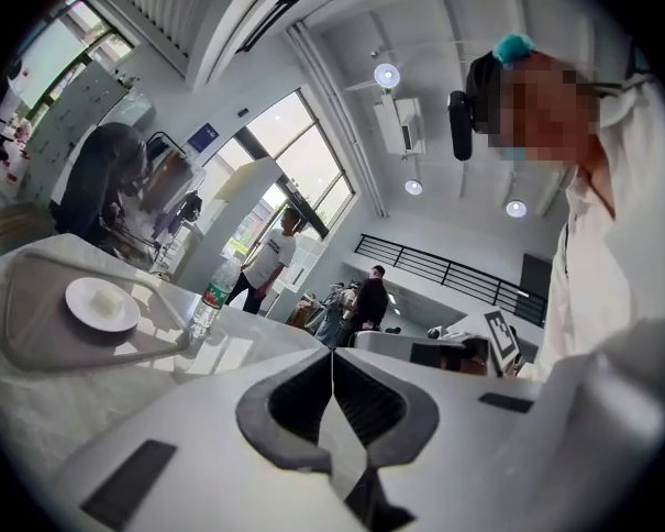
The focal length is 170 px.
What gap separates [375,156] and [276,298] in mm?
5144

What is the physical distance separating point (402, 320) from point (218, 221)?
6.949 m

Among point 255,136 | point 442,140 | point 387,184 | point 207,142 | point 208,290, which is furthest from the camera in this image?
point 387,184

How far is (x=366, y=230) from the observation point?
6.028 metres

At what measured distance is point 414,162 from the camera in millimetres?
4425

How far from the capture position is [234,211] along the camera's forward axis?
149.3cm

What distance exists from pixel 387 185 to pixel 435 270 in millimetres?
3690

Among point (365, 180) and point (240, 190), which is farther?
point (365, 180)

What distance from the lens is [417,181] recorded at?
13.455ft

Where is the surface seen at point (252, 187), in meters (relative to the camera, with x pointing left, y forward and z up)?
(0.844, 1.546, 0.832)

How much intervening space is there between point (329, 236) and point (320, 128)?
302.7 cm

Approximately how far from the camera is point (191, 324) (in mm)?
339

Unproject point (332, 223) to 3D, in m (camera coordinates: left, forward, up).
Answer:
(-0.002, 5.065, 1.323)

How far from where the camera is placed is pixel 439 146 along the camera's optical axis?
3543 millimetres

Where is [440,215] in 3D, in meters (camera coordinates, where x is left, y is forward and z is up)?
(-3.684, 4.977, 1.704)

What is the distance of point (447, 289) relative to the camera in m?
3.835

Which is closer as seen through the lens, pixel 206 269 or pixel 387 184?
pixel 206 269

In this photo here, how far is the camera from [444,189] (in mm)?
4635

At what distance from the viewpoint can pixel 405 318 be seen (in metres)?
6.397

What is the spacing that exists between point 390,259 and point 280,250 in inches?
165.55

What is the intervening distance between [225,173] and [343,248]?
152.82 inches

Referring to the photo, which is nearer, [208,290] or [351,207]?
[208,290]

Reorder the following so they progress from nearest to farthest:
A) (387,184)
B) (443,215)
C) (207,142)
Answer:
(207,142) < (443,215) < (387,184)
